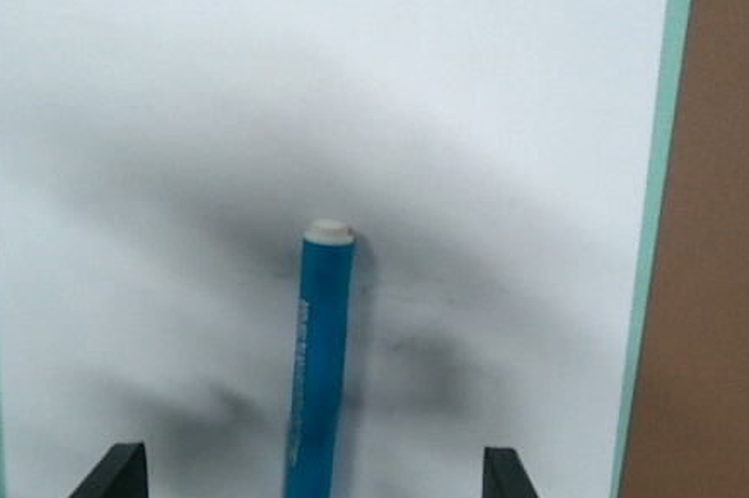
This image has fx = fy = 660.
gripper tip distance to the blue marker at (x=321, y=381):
0.047 metres.
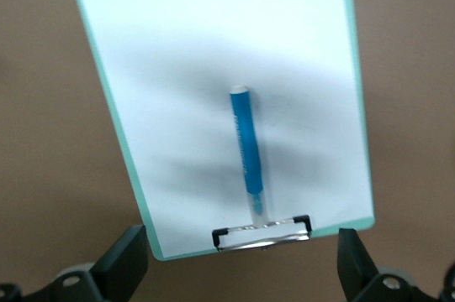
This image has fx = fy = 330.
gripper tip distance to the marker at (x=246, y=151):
0.126 metres.
